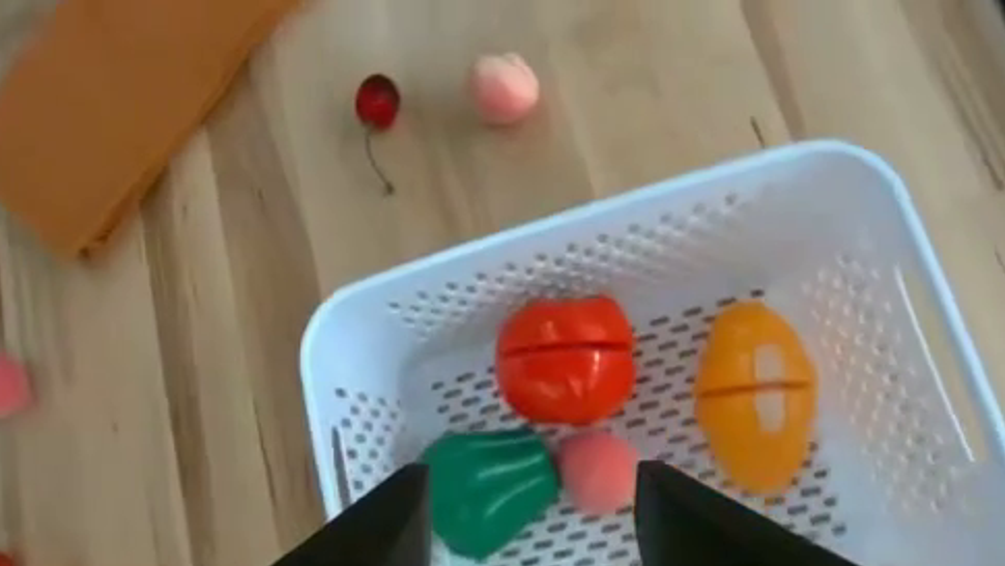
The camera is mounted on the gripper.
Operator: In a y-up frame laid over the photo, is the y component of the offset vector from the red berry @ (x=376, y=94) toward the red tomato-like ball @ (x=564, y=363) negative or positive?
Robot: negative
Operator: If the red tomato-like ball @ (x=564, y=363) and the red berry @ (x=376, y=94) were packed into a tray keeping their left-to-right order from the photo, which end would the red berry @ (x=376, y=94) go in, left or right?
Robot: left
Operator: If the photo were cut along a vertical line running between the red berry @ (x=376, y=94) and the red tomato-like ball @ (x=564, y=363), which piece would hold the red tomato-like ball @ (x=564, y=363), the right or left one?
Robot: right
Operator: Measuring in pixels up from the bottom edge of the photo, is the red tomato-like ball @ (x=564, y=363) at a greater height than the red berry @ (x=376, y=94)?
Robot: no
